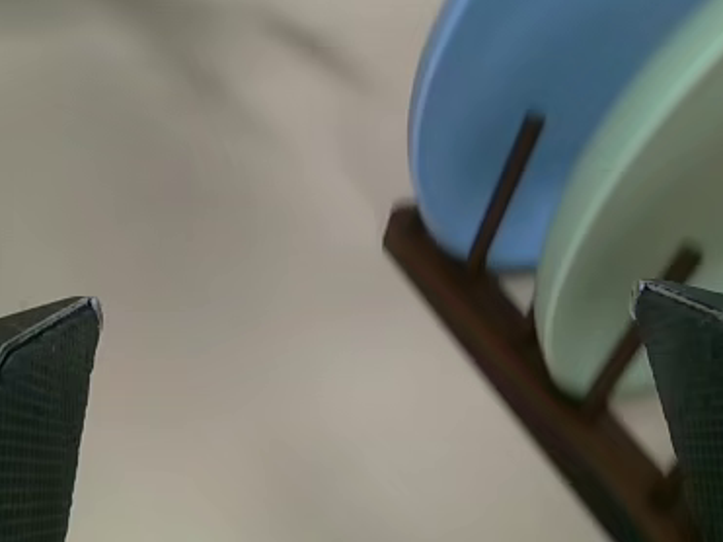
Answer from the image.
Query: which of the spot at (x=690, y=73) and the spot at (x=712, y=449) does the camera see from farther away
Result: The spot at (x=690, y=73)
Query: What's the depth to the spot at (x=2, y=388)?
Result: 6.8 centimetres
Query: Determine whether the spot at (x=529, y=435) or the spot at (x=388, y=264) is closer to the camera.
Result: The spot at (x=529, y=435)
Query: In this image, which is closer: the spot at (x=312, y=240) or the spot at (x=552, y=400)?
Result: The spot at (x=552, y=400)
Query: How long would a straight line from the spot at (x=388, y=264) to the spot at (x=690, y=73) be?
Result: 18.3 centimetres
